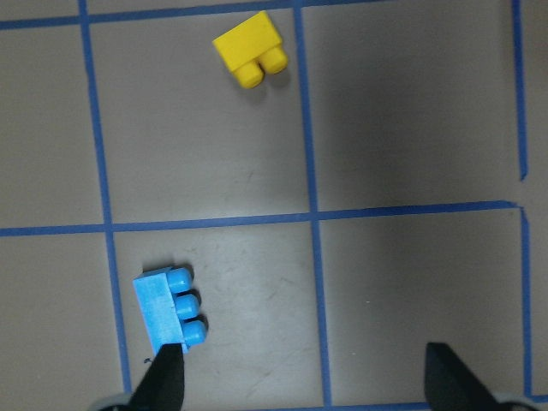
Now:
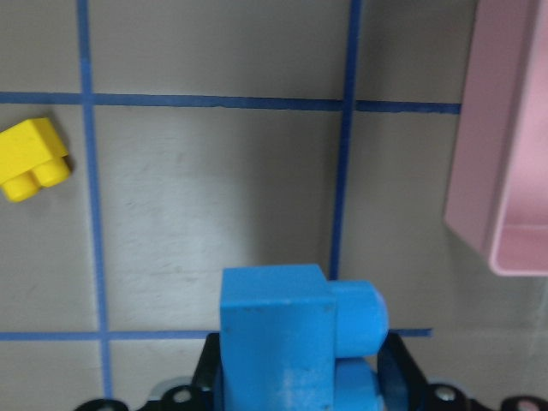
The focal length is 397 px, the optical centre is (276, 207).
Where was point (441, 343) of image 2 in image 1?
out of view
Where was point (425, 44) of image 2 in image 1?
out of view
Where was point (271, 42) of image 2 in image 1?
out of view
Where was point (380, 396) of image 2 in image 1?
moved
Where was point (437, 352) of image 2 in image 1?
out of view
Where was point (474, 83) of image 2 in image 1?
out of view
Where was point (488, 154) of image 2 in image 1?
out of view
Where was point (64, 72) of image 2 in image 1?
out of view
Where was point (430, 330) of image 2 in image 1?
out of view
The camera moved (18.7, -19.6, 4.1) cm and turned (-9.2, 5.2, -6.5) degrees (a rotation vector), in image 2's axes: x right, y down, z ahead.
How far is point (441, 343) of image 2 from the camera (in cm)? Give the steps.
Same point in image 1: out of view, so can't triangulate
Depth by eye ≈ 44.6 cm
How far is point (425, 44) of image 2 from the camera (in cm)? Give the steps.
Same point in image 1: out of view, so can't triangulate
Depth by eye ≈ 36.6 cm
